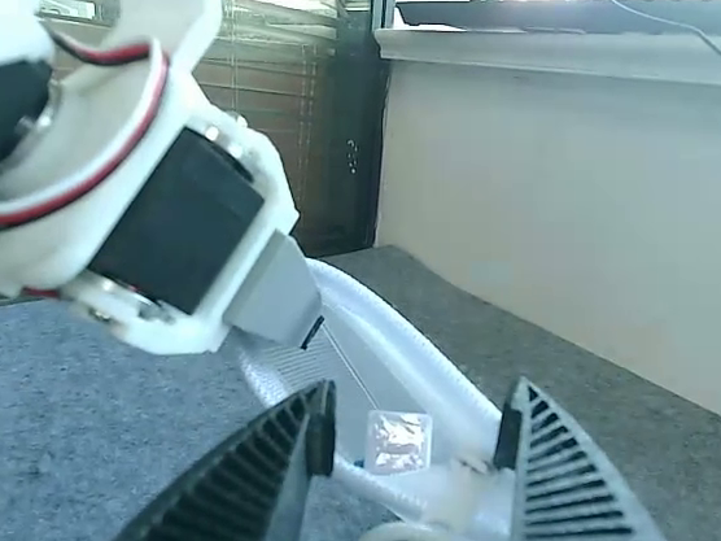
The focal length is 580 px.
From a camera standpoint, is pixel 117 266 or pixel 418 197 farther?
pixel 418 197

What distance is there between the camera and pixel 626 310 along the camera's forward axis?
49.8 centimetres

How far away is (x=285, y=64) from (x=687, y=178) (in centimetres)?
46.9

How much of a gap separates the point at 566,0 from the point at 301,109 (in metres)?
0.35

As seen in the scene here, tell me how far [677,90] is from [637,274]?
5.84 inches

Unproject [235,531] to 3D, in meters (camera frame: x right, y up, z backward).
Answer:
(-0.018, -0.039, -0.087)

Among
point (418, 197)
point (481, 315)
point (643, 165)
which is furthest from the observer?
point (418, 197)

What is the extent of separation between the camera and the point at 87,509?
306 millimetres

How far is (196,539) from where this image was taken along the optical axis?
0.273 feet

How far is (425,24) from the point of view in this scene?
2.058 ft

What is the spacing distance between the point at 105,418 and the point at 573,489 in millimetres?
350

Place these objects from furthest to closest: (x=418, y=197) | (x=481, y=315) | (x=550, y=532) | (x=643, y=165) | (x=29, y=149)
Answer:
(x=418, y=197), (x=481, y=315), (x=643, y=165), (x=29, y=149), (x=550, y=532)

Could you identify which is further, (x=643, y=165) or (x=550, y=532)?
(x=643, y=165)

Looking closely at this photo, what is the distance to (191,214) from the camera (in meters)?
0.14

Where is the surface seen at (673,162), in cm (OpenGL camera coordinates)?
(24.6, 8.5, -45.5)

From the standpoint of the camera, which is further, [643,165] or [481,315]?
[481,315]

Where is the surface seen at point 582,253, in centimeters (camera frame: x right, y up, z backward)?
(20.4, 1.5, -53.0)

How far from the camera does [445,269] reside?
68.6cm

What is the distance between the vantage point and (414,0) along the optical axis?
24.96 inches

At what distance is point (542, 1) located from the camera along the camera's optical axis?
506 mm

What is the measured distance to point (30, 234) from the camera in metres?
0.12

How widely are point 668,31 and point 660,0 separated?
2.4 cm

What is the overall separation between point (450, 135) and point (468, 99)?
1.78 inches
